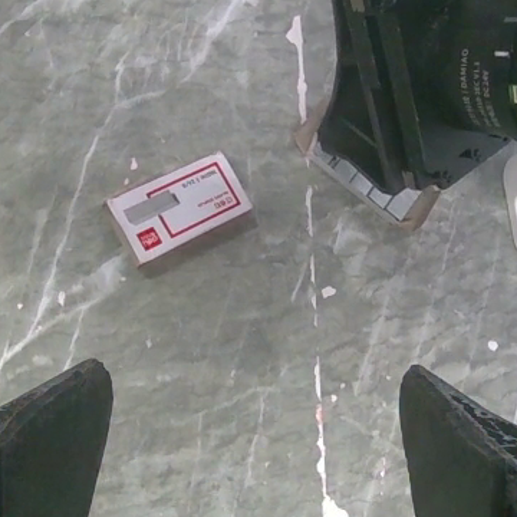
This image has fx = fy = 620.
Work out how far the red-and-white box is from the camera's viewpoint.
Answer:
About 12.7 inches.
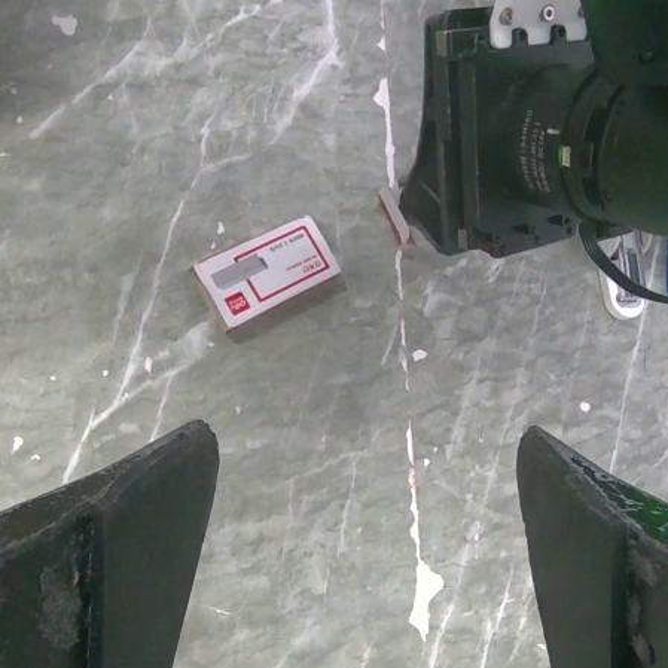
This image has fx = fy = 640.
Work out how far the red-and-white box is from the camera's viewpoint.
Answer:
About 13.2 inches.
